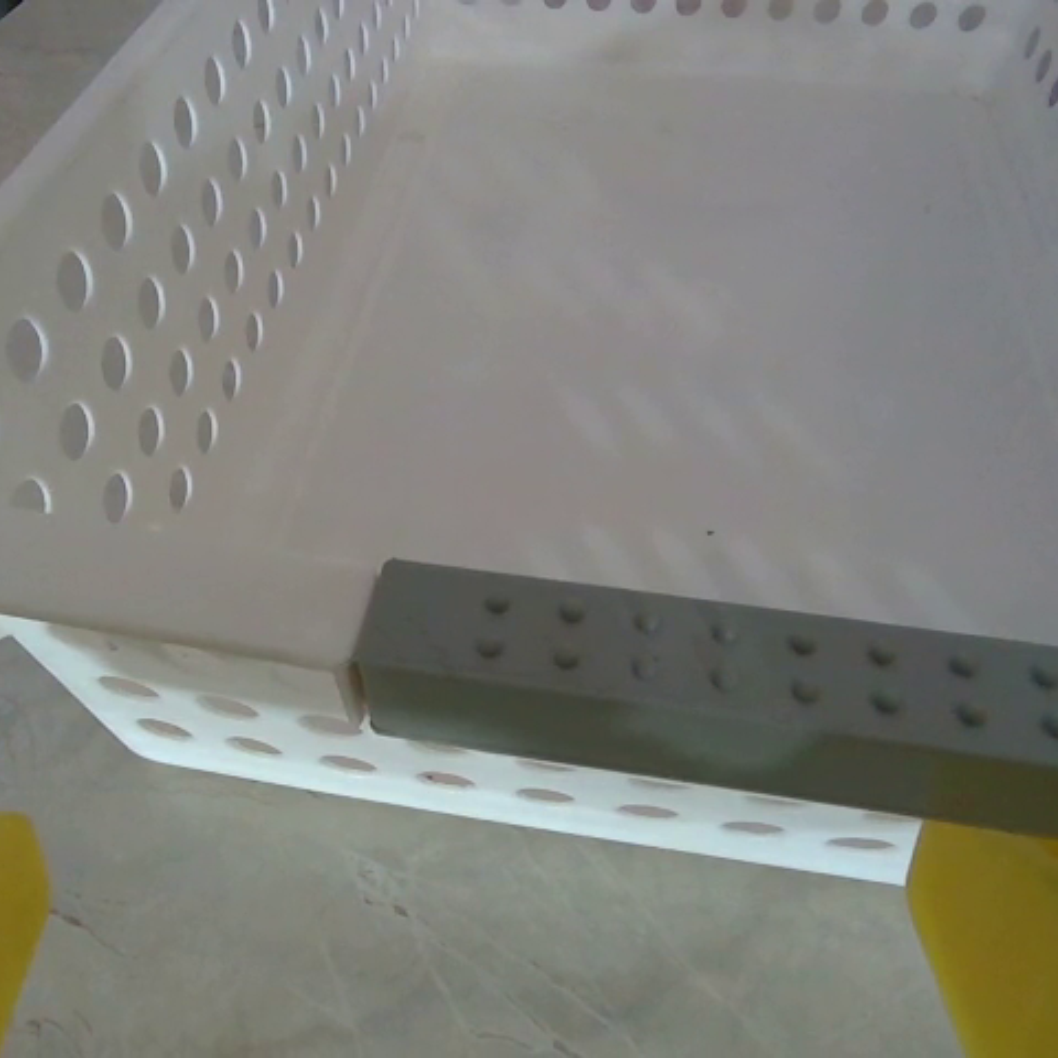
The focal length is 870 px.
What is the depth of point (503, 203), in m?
0.250
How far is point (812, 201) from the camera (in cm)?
24.9
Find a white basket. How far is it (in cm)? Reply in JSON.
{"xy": [781, 303], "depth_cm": 22.1}
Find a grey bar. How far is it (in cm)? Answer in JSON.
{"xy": [889, 717], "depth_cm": 6.8}
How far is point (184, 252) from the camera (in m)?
0.155
